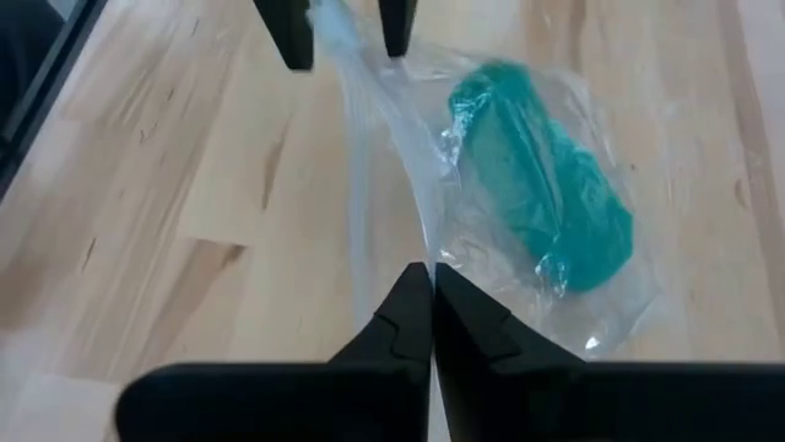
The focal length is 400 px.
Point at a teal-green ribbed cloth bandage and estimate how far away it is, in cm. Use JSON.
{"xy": [557, 203], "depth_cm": 18.9}
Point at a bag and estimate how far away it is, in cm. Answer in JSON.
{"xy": [486, 122], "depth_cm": 20.5}
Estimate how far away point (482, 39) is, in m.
0.26
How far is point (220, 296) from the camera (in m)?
0.20
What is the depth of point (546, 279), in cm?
19.4
